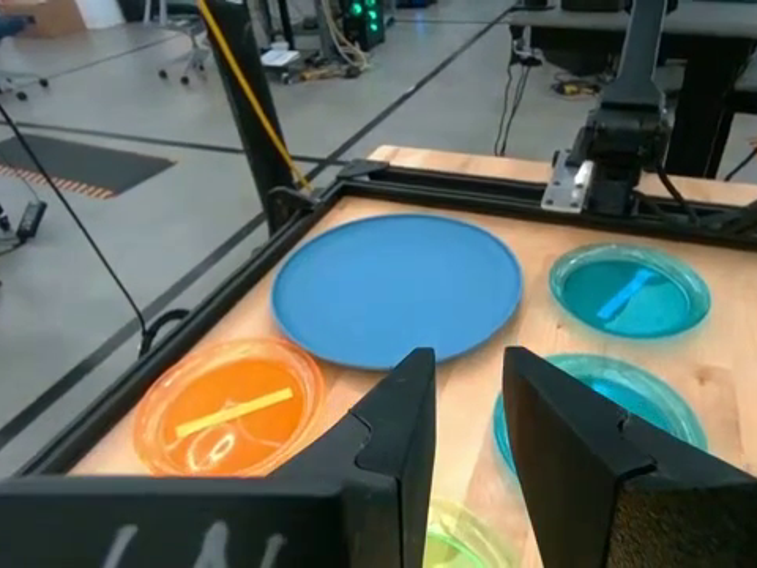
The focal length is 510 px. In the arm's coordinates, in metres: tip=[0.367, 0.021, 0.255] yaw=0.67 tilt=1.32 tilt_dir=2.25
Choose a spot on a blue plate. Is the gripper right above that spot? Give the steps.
Blue plate: pixel (396, 287)
Where the gripper would land: below the picture
Error right in the picture ≈ -0.043 m
Error up in the picture ≈ 0.374 m
Picture right, in the arm's axes = (cos(yaw), sin(yaw)) = (cos(0.67), sin(0.67)) = (0.784, 0.621)
Picture up, in the arm's axes = (-sin(yaw), cos(yaw)) = (-0.621, 0.784)
Move = error right × picture right + error up × picture up = -0.043 × (0.784, 0.621) + 0.374 × (-0.621, 0.784) = (-0.266, 0.267) m
New position = tip + move = (0.367, 0.021) + (-0.266, 0.267) = (0.101, 0.288) m
Distance to move = √((-0.266)² + 0.267²) = 0.377 m
Lined up (within 0.02 m)? 0.377 ≥ 0.02, so no
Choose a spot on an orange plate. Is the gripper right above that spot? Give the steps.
Orange plate: pixel (227, 409)
Where the gripper would land: below the picture
Error right in the picture ≈ -0.183 m
Error up in the picture ≈ 0.224 m
Picture right, in the arm's axes = (cos(yaw), sin(yaw)) = (cos(0.67), sin(0.67)) = (0.784, 0.621)
Picture up, in the arm's axes = (-sin(yaw), cos(yaw)) = (-0.621, 0.784)
Move = error right × picture right + error up × picture up = -0.183 × (0.784, 0.621) + 0.224 × (-0.621, 0.784) = (-0.283, 0.062) m
New position = tip + move = (0.367, 0.021) + (-0.283, 0.062) = (0.084, 0.083) m
Distance to move = √((-0.283)² + 0.062²) = 0.290 m
Lined up (within 0.02 m)? 0.290 ≥ 0.02, so no
